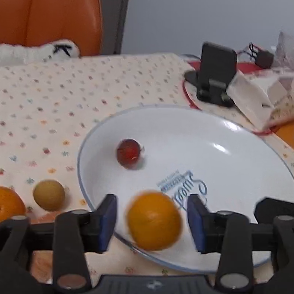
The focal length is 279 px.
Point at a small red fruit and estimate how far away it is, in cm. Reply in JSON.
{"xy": [129, 151], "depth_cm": 25.9}
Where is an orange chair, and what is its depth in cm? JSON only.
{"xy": [26, 9], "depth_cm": 67.5}
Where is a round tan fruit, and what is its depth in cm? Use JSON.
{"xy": [49, 194], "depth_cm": 21.2}
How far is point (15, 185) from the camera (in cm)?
23.3
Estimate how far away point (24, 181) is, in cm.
24.0
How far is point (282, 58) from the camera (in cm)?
50.5
